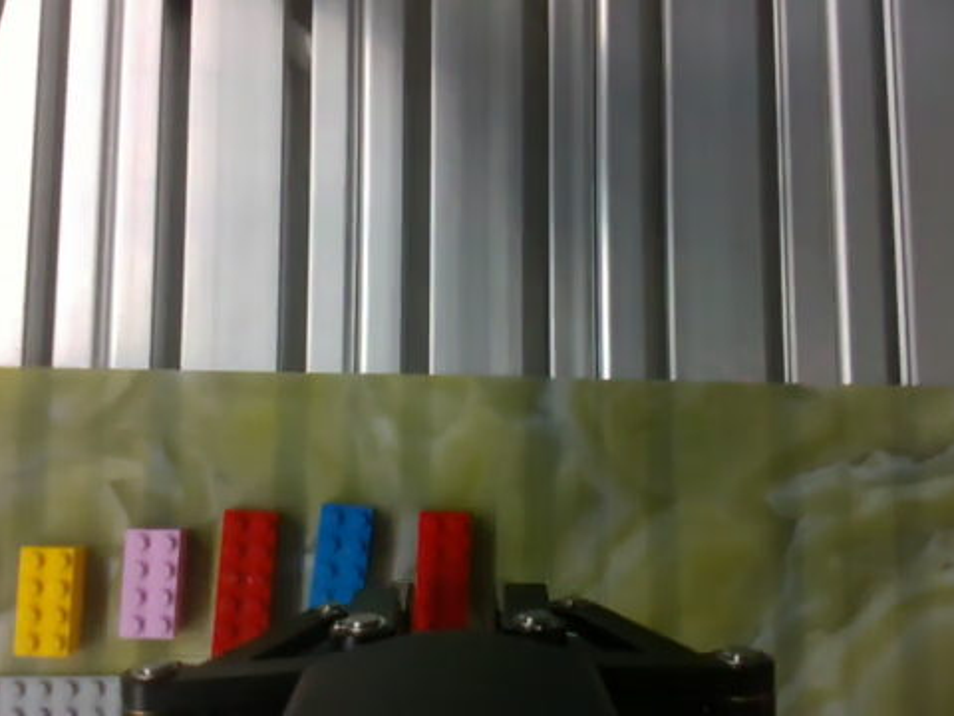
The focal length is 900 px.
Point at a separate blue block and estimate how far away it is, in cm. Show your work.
Position in the image: (344, 545)
Opposite edges: (317, 554), (368, 561)
Size in pixels = sqrt((368 - 317)^2 + (561 - 554)^2) = 51 px
Real size: about 1.6 cm
Depth = focal length * real size / size in pixels = 900 * 1.6 / 51 = 28.2 cm
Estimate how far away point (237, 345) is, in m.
0.290
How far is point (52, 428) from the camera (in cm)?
28.3
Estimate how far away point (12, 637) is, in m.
0.276
